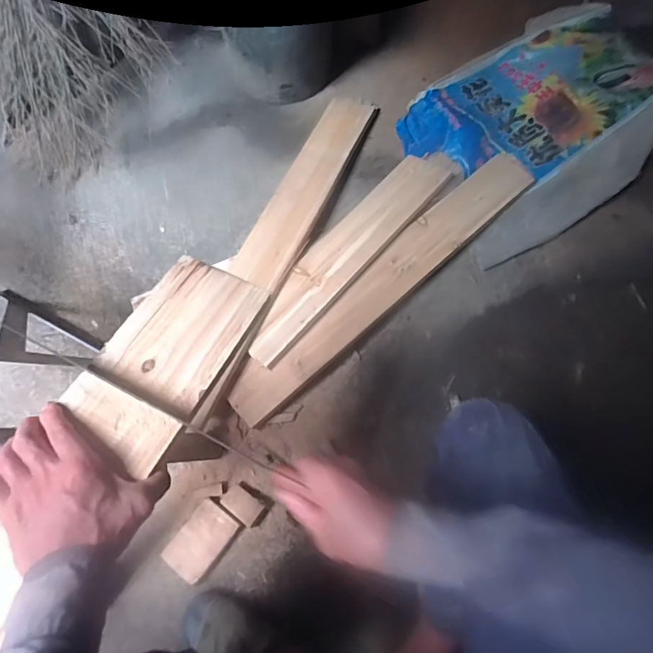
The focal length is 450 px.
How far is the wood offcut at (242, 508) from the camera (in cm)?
83.3
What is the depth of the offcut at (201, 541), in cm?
82.2
